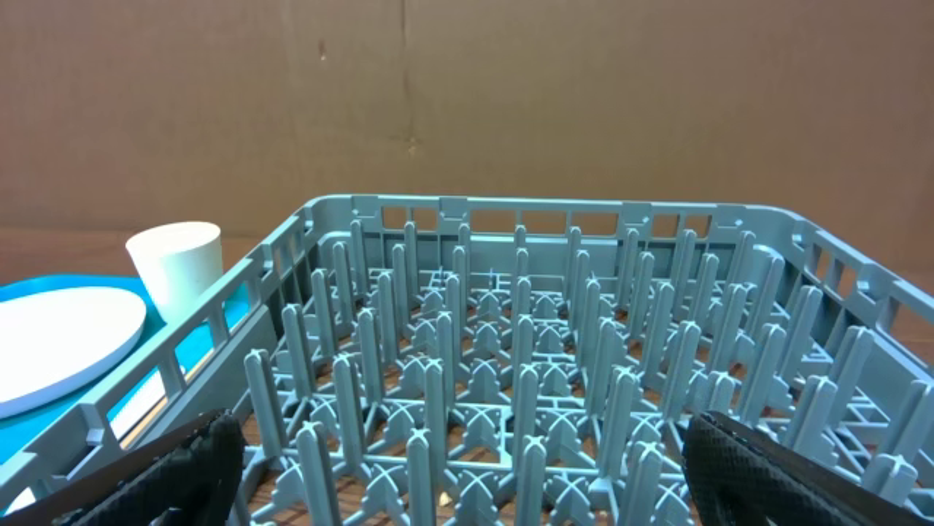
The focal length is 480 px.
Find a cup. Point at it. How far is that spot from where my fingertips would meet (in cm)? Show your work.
Where the fingertips would meet: pixel (461, 435), depth ≈ 9.5 cm
Cup: pixel (172, 250), depth ≈ 45.0 cm
Forward = object depth − fingertip depth = 45.0 − 9.5 = 35.5 cm
Right of the fingertips ≈ -27.7 cm
Down from the fingertips ≈ -4.5 cm
Distance = √(forward² + right² + down²) = √(35.5² + (-27.7)² + (-4.5)²) = 45.3 cm
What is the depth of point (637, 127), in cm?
55.0
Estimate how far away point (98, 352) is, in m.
0.389
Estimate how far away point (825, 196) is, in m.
0.558
